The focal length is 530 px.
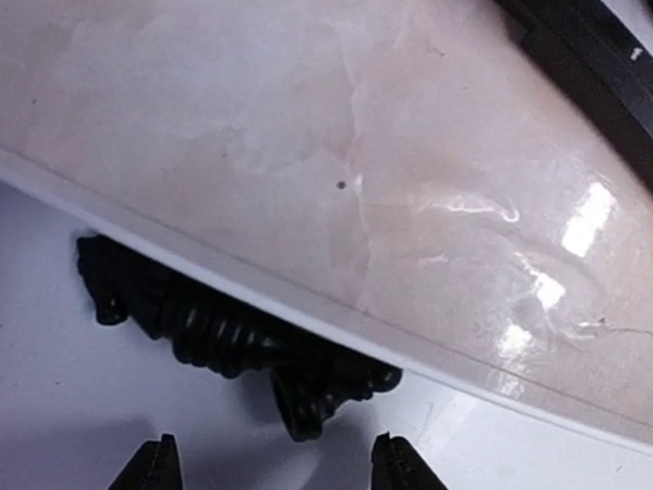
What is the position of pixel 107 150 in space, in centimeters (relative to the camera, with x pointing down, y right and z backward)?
(-1.9, -4.4, -10.0)

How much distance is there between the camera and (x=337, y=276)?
0.346 feet

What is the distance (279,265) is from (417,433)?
4.6cm

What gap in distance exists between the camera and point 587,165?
11.0 cm

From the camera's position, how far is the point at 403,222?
0.106 metres

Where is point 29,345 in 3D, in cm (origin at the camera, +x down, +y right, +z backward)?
(2.2, -6.2, -9.8)

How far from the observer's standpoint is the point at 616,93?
94 millimetres

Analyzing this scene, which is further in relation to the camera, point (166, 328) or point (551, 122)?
point (551, 122)

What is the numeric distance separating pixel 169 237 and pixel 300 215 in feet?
0.085

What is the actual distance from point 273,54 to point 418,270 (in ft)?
0.174

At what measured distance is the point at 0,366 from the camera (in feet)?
0.318

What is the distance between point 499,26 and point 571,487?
10.9cm

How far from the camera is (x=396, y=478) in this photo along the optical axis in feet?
0.274

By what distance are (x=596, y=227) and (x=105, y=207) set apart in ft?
0.350

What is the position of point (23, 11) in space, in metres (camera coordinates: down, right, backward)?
(-0.052, -0.067, -0.097)

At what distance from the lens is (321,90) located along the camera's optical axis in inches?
4.08

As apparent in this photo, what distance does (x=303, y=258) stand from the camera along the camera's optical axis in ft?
0.343

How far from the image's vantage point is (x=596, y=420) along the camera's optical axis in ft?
0.365

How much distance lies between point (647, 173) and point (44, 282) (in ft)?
0.440

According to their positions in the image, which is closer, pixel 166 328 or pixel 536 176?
pixel 166 328
